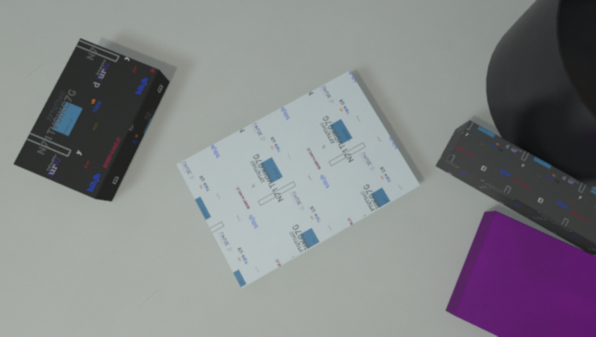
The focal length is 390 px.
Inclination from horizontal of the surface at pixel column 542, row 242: 0°
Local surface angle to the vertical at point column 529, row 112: 1°
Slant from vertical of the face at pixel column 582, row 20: 90°
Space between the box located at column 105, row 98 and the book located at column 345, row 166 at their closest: 46 mm
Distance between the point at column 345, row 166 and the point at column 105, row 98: 212 mm
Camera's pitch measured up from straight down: 9°
